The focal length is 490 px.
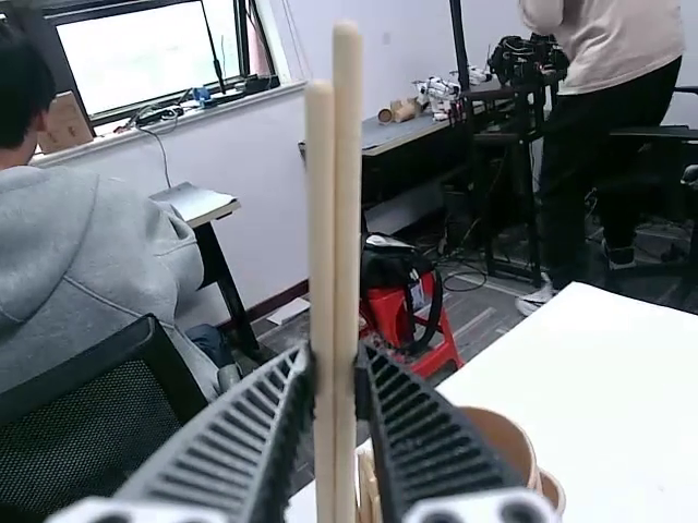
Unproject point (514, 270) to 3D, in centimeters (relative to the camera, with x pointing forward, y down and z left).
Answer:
(215.9, 3.4, -71.9)

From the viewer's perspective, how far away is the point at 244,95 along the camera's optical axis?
7.217 ft

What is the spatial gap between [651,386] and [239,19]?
224.8cm

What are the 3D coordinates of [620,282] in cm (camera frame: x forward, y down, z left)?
(191.2, 7.6, -104.4)

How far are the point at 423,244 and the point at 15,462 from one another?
2.24m

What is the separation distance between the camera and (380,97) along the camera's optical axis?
2499mm

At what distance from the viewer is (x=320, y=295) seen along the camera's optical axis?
0.12 m

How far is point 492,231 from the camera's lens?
234.8cm

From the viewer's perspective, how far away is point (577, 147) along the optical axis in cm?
159.9

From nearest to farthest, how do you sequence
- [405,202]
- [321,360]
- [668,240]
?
[321,360], [668,240], [405,202]

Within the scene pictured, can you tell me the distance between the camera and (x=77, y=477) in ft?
1.87

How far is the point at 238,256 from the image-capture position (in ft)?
7.55

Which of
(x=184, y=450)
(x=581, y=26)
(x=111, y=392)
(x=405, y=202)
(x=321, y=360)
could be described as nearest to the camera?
(x=184, y=450)

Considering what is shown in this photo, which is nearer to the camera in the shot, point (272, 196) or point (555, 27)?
point (555, 27)

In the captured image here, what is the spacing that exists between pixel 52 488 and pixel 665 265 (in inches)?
81.79

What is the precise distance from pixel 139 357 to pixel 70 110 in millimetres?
1698

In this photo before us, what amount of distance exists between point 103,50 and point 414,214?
5.189 ft

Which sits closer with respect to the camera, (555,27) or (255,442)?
(255,442)

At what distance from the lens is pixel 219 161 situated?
2.16m

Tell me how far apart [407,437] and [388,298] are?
4.508 ft

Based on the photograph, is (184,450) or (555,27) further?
(555,27)

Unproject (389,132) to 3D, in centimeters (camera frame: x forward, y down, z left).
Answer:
(215.3, -57.1, -17.5)

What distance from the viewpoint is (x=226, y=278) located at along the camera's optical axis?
198.3 centimetres
